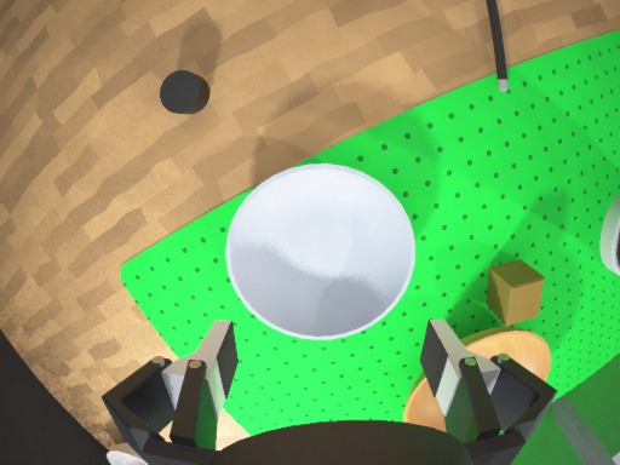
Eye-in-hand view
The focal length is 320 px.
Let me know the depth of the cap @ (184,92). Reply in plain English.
Roughly 17.6 cm.
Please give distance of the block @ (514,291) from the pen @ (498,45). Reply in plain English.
Around 17.5 cm.
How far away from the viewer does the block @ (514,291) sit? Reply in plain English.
Roughly 19.5 cm from the viewpoint.
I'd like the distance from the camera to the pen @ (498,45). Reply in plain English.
The pen @ (498,45) sits about 17.1 cm away.
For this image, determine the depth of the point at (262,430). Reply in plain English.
About 29.1 cm.
